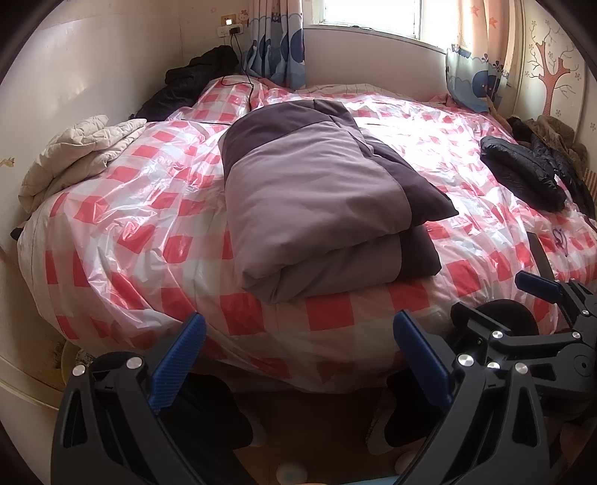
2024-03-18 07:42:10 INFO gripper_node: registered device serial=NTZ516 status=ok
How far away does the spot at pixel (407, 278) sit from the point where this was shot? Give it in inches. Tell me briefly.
11.0 in from the camera.
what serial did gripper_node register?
NTZ516
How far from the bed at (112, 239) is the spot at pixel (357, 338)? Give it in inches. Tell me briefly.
Roughly 15.3 in in a straight line.
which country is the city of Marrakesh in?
Morocco
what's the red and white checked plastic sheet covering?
the bed
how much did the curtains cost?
Can't tell the curtains' price from a photo.
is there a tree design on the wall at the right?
Yes, there's a reddish-brown tree on the wall there.
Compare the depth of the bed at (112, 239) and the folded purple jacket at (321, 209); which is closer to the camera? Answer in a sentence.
The folded purple jacket is closest.
